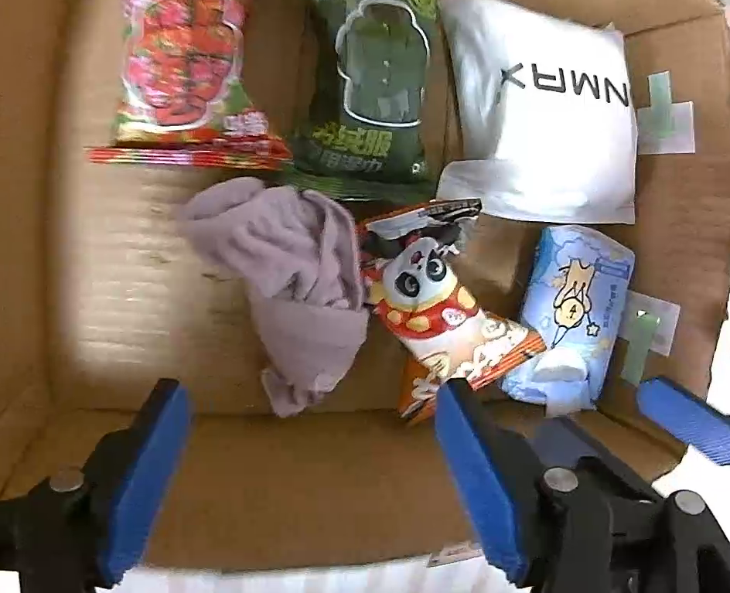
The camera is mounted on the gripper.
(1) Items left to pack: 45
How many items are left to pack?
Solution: 45 items
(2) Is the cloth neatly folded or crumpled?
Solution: Crumpled
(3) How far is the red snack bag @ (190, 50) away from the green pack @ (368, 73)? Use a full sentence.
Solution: Between the red snack bag @ (190, 50) and the green pack @ (368, 73), the distance is 7.3 cm.
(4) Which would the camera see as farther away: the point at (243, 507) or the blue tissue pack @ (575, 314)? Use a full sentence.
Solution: Ranking the point at (243, 507) and the blue tissue pack @ (575, 314) by depth, the farther comes out as the blue tissue pack @ (575, 314).
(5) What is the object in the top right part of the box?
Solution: It is a white plastic packet with black letters on it.
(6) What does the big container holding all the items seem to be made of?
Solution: It seems to be made of brown cardboard.
